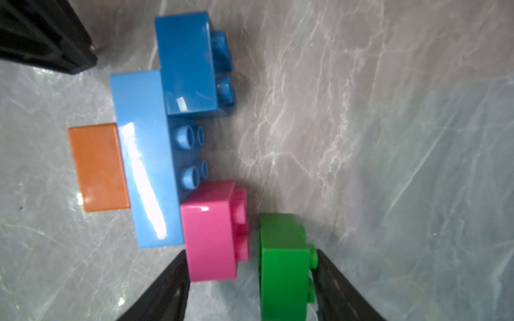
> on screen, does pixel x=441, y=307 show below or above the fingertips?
below
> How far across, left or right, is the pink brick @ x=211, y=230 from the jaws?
1.7 cm to the left
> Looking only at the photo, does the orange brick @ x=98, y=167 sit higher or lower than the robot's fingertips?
higher
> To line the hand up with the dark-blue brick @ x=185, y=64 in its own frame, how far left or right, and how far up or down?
2.5 cm to the left / 8.7 cm up
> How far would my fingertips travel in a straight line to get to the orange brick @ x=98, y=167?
8.0 cm
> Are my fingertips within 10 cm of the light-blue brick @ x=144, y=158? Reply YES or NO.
YES
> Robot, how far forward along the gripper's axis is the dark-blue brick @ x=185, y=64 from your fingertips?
0.9 cm
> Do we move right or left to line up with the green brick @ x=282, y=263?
right
